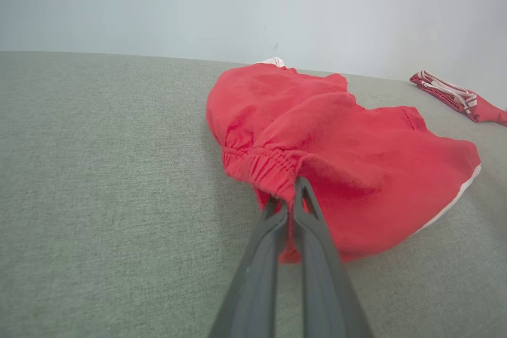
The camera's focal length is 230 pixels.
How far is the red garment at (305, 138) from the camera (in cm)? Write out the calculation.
True span ≈ 26.0 cm
Endpoints: (216, 84), (436, 218)
Apparent span = √((436 − 216)² + (218 − 84)²) = 258 px
Depth = focal length × true span ÷ apparent span = 230 × 26.0 ÷ 258 = 23.2 cm
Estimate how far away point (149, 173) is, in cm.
17.7
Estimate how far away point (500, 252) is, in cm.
21.4
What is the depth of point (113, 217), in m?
0.149
